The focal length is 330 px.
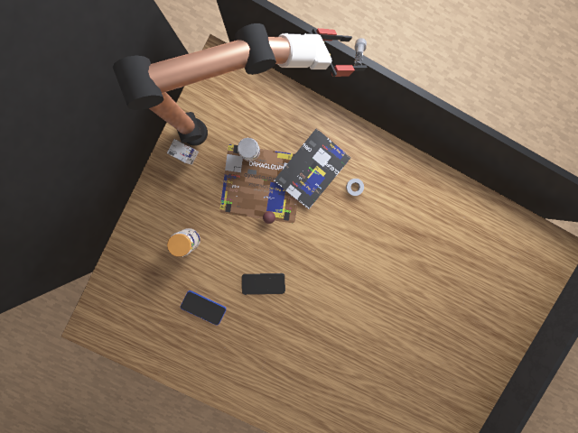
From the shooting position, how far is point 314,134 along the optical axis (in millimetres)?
1107

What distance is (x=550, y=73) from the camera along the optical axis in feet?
5.80

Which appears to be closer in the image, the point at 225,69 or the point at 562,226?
the point at 225,69

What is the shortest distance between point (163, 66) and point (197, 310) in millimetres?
818

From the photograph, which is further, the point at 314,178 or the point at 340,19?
the point at 340,19

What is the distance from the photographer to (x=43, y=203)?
1.06m

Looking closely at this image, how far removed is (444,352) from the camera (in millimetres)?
1208

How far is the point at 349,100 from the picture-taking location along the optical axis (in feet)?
4.21

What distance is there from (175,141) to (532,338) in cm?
142.8

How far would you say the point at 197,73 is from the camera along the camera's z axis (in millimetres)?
630

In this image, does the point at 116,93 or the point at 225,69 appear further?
the point at 116,93

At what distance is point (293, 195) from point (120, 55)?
2.333 ft

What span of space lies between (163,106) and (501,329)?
132.5 centimetres

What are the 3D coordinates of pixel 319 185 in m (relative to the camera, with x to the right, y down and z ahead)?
(0.102, -0.105, 1.122)

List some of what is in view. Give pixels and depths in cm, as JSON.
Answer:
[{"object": "jar", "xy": [248, 149], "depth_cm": 102.5}, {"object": "phone", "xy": [263, 283], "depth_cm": 115.3}, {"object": "box", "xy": [182, 152], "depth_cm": 102.6}]

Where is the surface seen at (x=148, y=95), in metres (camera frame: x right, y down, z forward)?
(-0.249, -0.215, 0.589)

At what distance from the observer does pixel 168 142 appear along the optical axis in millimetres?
1109

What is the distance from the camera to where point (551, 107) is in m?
1.78
